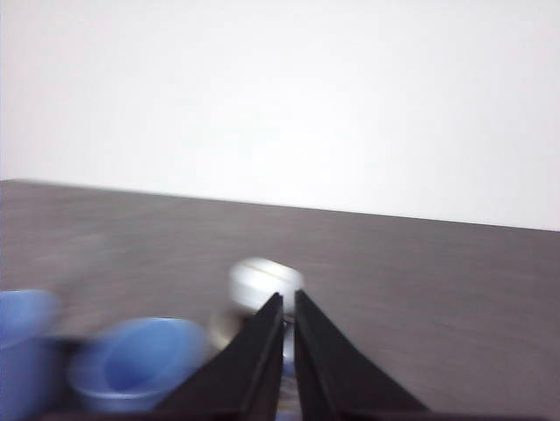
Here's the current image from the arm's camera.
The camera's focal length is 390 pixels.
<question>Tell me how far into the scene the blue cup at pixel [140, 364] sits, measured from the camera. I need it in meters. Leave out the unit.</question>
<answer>0.360</answer>
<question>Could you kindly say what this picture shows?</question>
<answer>It shows a blurry view past dark gripper fingers of blue cup-like containers and a whitish object on a dark surface, with a bright white background.</answer>
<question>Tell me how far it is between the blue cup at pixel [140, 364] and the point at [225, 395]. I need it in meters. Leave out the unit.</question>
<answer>0.329</answer>
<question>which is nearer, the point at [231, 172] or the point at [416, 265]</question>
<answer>point at [416, 265]</answer>
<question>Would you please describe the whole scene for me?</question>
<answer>The photo is blurry and shows a dark grey-brown surface with a plain, bright white area behind it. Blue, cup-like containers sit at the lower left, with a whitish, rounded object near the middle. Dark, pointed shapes that look like the gripper's fingers rise from the bottom edge.</answer>
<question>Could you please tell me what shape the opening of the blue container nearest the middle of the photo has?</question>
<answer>Round, seen as an oval</answer>
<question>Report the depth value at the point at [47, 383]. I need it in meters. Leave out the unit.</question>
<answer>0.392</answer>
